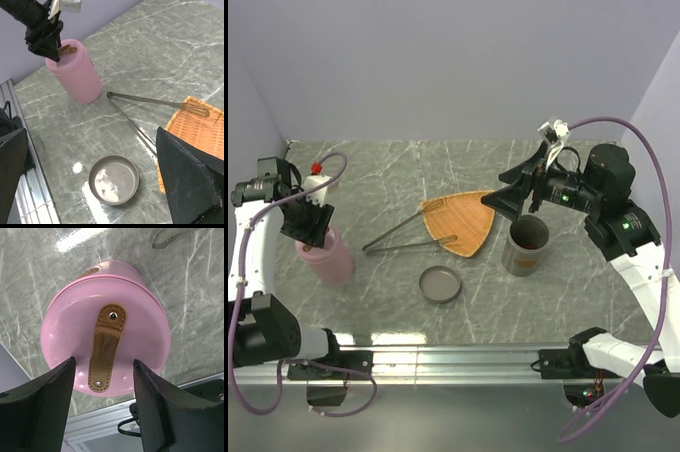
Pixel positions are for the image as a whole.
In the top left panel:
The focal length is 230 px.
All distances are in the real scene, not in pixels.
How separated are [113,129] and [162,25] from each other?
1.308 ft

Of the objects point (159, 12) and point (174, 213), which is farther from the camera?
point (159, 12)

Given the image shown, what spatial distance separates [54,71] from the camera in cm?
55.4

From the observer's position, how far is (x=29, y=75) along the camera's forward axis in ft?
2.841

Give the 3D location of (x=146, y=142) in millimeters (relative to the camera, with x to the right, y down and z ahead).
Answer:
(83, 72, 554)

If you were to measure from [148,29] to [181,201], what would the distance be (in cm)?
73.3

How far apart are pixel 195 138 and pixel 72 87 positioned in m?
0.332

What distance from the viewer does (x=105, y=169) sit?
537 millimetres

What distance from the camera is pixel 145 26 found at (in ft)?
2.518

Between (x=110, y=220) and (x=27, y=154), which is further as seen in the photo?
(x=27, y=154)

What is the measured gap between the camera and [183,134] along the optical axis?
52.6cm

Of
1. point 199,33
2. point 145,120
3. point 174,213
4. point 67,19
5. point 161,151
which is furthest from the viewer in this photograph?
point 67,19

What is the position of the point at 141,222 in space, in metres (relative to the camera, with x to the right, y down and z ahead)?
(0.060, 0.226, 0.468)

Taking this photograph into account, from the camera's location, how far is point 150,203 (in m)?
0.483

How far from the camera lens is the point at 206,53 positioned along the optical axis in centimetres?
63.8

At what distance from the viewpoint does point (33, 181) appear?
1.919ft

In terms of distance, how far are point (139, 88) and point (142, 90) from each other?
12 mm

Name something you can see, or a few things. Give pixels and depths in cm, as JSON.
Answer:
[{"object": "lid", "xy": [113, 180], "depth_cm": 52.4}]
